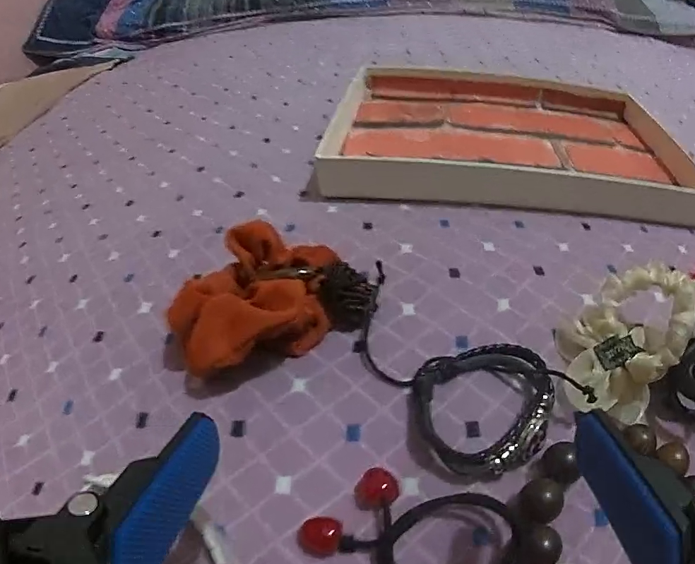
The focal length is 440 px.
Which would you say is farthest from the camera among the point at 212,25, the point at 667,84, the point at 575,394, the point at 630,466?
the point at 212,25

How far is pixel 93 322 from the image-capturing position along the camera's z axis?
9.72 inches

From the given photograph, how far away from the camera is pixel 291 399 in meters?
0.20

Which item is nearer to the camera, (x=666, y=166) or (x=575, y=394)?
(x=575, y=394)

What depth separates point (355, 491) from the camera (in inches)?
6.55

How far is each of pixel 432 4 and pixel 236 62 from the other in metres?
0.56

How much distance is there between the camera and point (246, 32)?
92.6 cm

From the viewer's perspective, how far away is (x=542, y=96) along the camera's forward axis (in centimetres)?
45.3

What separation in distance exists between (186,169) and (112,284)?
0.534 feet

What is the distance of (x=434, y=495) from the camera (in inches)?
6.38

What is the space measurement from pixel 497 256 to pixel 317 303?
0.391 ft

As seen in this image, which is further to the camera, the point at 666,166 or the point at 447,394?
the point at 666,166

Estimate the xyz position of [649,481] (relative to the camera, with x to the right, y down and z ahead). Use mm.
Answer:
(60, 41, 66)

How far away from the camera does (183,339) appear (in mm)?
198

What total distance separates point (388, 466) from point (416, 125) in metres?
0.34

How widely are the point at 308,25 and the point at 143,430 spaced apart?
0.98 m

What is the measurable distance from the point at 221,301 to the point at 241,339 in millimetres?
20

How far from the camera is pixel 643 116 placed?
0.39 m

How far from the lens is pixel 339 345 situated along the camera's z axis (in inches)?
8.85

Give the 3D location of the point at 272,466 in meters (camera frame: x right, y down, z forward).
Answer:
(-0.034, 0.080, 0.177)

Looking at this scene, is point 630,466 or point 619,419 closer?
point 630,466

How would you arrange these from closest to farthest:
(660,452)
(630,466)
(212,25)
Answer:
(630,466) < (660,452) < (212,25)

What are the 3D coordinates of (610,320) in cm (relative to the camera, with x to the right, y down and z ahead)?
(12.9, 1.9, 18.6)
